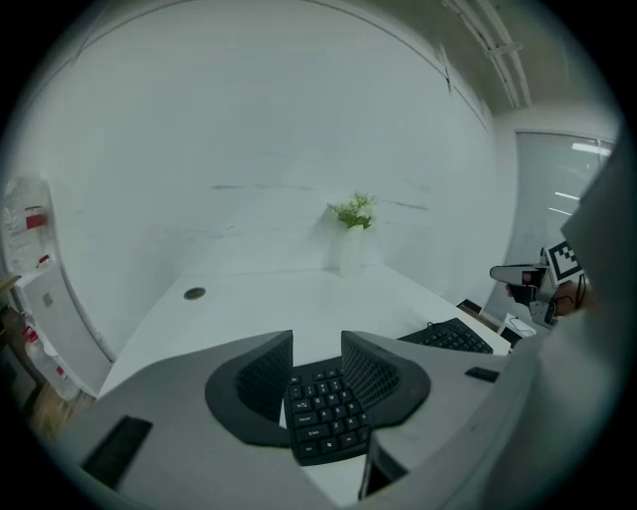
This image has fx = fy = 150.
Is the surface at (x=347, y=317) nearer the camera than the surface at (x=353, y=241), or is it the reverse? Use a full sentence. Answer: Weighing the surface at (x=347, y=317) against the surface at (x=353, y=241) for camera distance, the nearer is the surface at (x=347, y=317).
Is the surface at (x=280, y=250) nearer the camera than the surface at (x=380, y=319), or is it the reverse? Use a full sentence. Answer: Weighing the surface at (x=280, y=250) against the surface at (x=380, y=319) for camera distance, the nearer is the surface at (x=380, y=319).
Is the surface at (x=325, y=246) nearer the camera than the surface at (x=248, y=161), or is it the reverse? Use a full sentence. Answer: Weighing the surface at (x=325, y=246) against the surface at (x=248, y=161) for camera distance, the nearer is the surface at (x=248, y=161).
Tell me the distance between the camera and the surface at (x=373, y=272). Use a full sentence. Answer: The z-distance from the camera to the surface at (x=373, y=272) is 63 cm.
